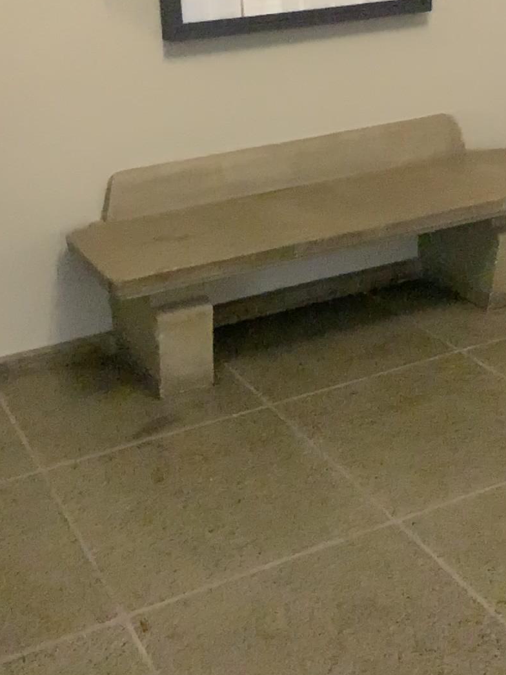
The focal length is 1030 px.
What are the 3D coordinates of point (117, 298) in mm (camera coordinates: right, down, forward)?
(-397, -115, 3028)

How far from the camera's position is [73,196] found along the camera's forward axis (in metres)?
3.25

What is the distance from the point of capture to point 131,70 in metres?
3.18

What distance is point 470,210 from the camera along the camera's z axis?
3284 mm

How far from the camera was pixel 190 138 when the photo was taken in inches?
132

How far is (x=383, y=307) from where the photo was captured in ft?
12.0

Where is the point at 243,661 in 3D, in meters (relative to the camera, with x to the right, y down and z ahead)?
(-0.02, 0.65, 2.08)

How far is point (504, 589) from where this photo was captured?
2244mm

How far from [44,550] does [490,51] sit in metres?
2.40

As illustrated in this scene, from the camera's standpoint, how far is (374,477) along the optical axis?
105 inches

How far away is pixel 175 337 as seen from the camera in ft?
10.2

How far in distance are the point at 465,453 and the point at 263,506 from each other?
1.90ft

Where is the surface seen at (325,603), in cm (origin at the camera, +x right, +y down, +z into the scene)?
(16, 57, 224)

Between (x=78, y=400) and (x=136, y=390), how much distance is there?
178 millimetres

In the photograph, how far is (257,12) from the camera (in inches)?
129
